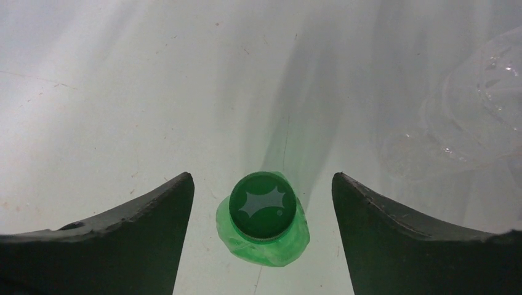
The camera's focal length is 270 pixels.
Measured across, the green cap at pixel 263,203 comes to 0.028 m.
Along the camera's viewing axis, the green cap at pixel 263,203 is 0.110 m out.
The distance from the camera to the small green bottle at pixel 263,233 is 0.108 m.
